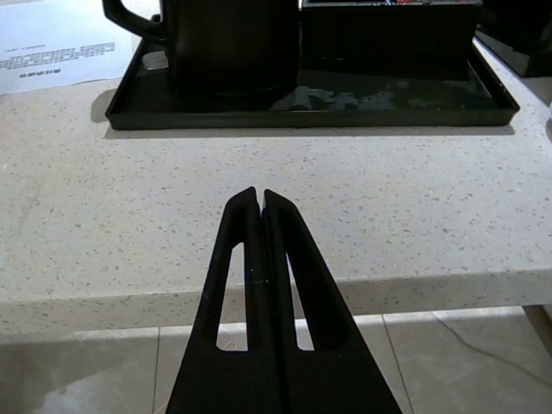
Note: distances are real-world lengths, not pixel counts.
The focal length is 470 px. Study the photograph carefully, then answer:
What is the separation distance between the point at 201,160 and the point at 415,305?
199mm

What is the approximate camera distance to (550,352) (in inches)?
46.76

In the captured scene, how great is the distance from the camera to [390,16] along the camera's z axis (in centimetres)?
46.8

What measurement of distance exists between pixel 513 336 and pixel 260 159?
109.0 cm

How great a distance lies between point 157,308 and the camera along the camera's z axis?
29.3cm

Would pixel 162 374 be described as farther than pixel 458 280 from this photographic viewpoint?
Yes

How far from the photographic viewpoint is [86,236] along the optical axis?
32.2 cm

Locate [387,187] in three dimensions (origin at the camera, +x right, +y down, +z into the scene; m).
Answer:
(0.082, -0.015, 0.365)

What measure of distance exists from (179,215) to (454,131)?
0.813 feet

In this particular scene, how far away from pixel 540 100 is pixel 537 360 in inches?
36.99

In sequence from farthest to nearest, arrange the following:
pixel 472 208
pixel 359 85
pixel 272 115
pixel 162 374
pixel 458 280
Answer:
pixel 162 374 > pixel 359 85 > pixel 272 115 > pixel 472 208 > pixel 458 280

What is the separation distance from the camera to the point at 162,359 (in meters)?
1.15

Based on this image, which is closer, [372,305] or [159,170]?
[372,305]

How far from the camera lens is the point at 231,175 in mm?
374

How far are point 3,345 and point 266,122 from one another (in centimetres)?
112.7

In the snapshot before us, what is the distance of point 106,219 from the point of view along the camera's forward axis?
0.34 meters

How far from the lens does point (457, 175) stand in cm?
37.6

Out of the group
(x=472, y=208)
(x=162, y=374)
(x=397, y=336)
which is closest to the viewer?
(x=472, y=208)

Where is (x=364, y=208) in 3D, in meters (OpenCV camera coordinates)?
(0.062, 0.002, 0.347)

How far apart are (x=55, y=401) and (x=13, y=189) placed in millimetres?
911

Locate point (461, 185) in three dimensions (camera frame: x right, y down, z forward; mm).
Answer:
(136, -15, 367)

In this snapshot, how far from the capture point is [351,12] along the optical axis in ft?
1.54
